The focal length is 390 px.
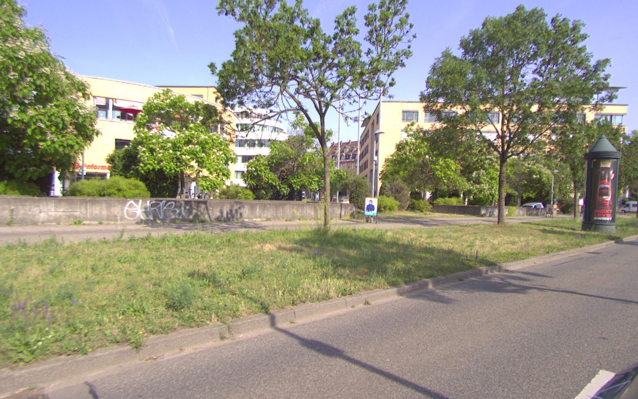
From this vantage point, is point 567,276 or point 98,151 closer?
point 567,276

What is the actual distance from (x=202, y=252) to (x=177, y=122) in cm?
1370

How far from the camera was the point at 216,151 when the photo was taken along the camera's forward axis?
22.1 meters

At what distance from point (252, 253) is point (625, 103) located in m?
86.3

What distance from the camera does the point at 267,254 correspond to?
8385mm

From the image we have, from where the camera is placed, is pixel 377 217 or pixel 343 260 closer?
pixel 343 260

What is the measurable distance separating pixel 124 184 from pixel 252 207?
6.29 meters

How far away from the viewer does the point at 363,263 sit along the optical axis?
8175 millimetres

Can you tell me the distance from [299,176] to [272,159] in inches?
82.7

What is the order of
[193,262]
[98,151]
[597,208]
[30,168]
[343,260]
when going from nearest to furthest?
[193,262] → [343,260] → [30,168] → [597,208] → [98,151]

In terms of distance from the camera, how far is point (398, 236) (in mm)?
12482

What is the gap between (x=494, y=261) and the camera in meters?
9.60

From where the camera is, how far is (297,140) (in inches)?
1020

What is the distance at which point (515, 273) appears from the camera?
903cm

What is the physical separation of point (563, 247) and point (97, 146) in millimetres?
42566

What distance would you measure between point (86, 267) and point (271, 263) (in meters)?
3.31

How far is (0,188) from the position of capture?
14.6m

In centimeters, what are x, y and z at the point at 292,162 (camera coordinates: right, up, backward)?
(-190, 246, -2708)

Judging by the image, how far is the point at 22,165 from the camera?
17098 millimetres

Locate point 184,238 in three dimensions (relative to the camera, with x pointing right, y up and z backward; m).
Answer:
(-3.35, -0.94, -9.45)

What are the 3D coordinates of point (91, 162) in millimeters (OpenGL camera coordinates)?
(-24510, 3797, -40252)

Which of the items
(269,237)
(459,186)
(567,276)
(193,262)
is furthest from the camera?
(459,186)

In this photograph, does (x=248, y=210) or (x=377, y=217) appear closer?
(x=248, y=210)
